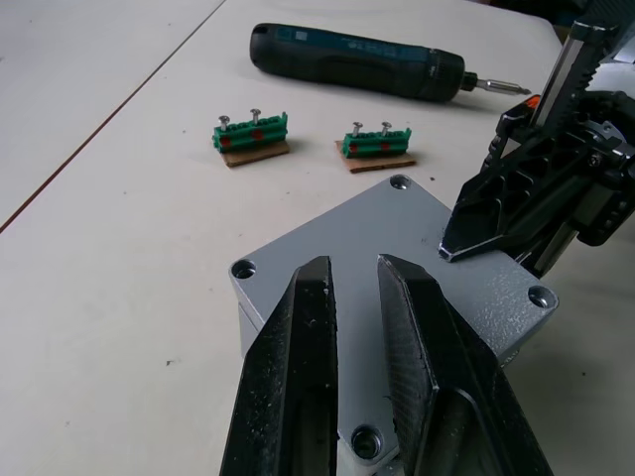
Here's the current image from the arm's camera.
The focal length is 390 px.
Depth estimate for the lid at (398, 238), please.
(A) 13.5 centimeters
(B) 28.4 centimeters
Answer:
(A) 13.5 centimeters
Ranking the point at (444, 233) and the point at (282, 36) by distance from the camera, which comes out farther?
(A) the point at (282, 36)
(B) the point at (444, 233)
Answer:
(A) the point at (282, 36)
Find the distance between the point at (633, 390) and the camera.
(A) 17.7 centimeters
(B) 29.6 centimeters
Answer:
(A) 17.7 centimeters
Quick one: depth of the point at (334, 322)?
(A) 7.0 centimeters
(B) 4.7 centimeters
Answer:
(A) 7.0 centimeters
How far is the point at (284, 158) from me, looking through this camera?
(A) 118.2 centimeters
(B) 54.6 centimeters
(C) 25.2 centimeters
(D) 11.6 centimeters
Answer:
(C) 25.2 centimeters
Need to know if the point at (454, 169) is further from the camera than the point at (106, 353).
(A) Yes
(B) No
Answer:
(A) Yes
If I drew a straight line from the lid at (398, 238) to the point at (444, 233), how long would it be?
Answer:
1.5 centimeters.
